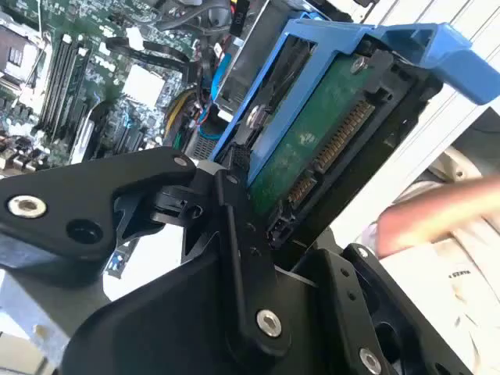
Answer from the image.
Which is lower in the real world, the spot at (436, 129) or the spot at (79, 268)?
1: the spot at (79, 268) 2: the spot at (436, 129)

2

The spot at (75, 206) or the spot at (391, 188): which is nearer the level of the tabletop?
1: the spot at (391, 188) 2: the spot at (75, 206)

1

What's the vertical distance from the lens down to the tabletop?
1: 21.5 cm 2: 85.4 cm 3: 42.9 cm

3

